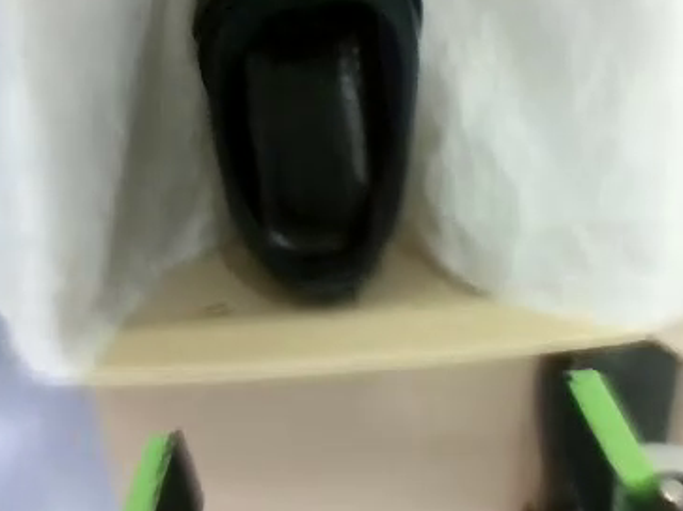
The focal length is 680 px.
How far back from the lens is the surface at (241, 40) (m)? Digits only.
0.210
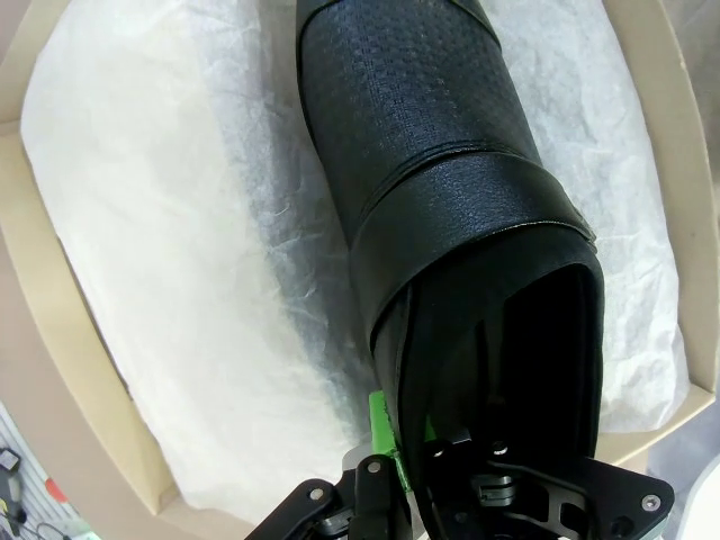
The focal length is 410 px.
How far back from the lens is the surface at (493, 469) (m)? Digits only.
0.096
